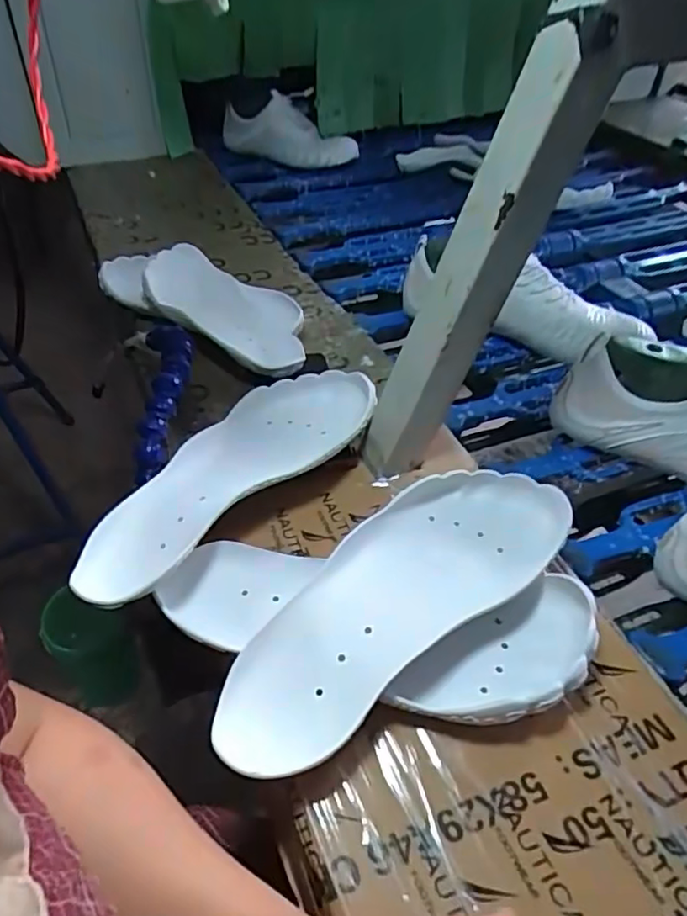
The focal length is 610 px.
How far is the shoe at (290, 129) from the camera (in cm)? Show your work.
Edge pixels: (224, 115), (359, 153)
Real span across the line of sight ≈ 26.8 cm
Span in pixels = √((359 - 224)² + (153 - 115)²) = 140 px
Distance = focal length · real span / span in pixels = 610 · 26.8 / 140 = 116.8 cm
